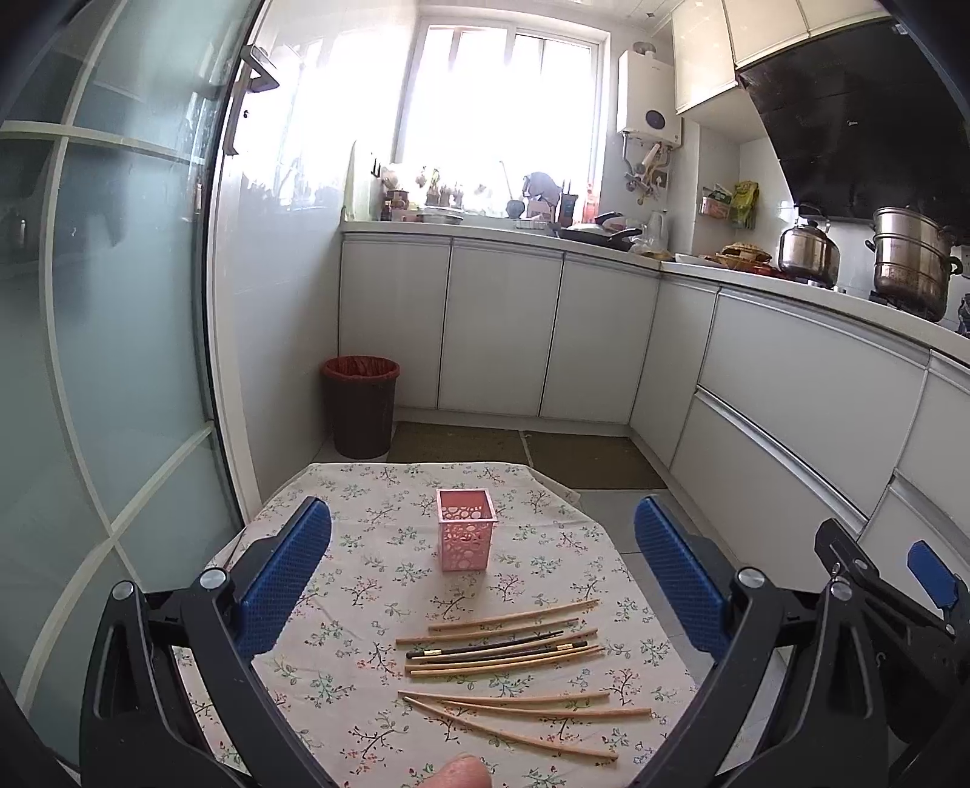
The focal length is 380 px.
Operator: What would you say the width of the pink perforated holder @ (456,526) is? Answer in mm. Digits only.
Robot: 71
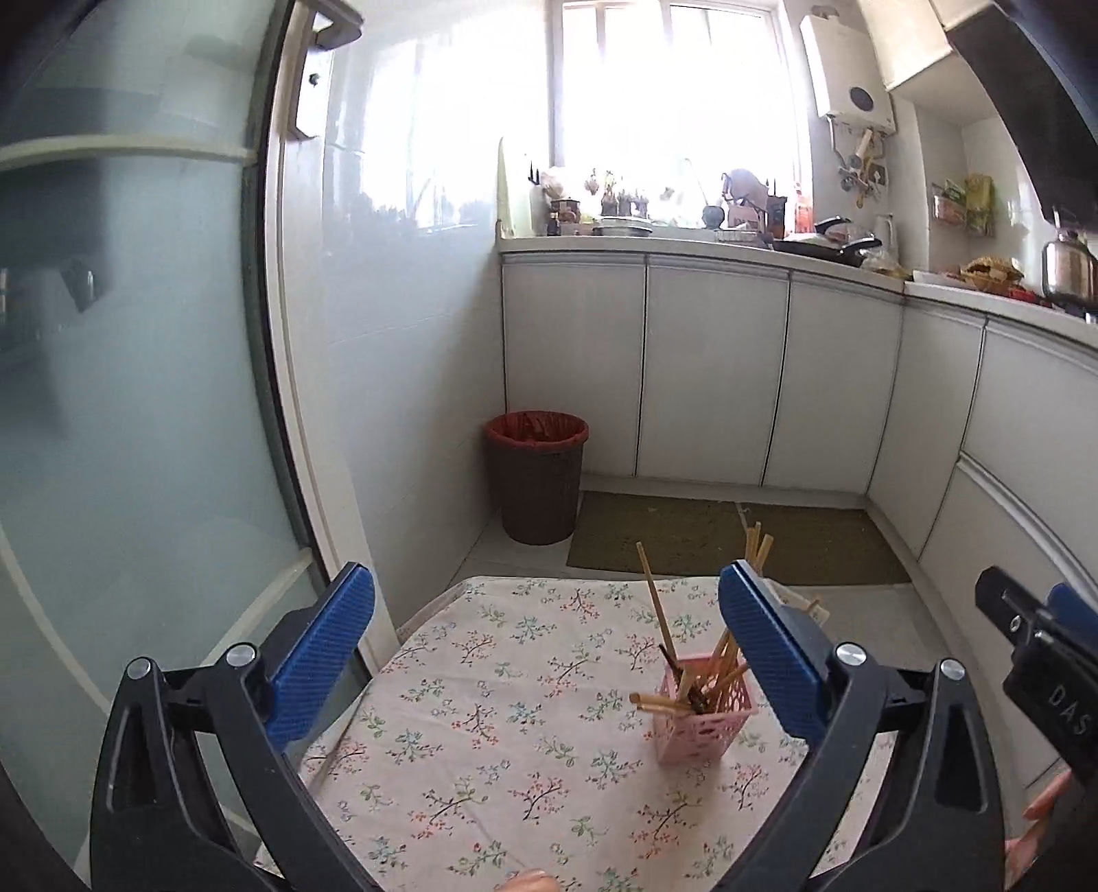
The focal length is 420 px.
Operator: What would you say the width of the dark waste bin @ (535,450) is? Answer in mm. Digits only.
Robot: 234
